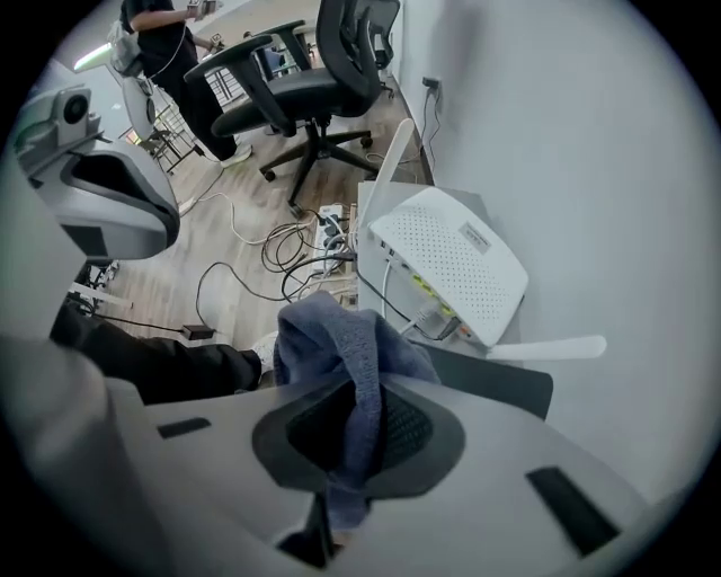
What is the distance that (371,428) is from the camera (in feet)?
0.223

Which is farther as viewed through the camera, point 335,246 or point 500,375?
point 335,246

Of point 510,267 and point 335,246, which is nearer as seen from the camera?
point 510,267

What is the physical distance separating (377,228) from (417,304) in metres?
0.093

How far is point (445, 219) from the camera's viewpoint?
0.581ft

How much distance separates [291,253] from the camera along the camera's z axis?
2.177 ft

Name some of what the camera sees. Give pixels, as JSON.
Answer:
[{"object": "bunched blue cloth", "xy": [338, 338]}]

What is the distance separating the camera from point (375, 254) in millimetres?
205

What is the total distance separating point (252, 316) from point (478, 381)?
71.5 cm

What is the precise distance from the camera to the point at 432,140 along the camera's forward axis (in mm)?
579

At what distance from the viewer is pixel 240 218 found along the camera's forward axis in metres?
0.759

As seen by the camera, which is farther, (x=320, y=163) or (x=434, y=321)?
(x=320, y=163)

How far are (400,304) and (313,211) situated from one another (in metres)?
0.672

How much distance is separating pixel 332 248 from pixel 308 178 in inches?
23.81

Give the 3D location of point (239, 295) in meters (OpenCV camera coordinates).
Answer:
(-0.524, 0.034, 0.622)

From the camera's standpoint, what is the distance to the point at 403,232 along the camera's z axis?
0.564 ft

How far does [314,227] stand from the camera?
68.9 centimetres

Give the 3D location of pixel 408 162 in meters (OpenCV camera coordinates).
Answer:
(0.243, -0.683, 0.791)
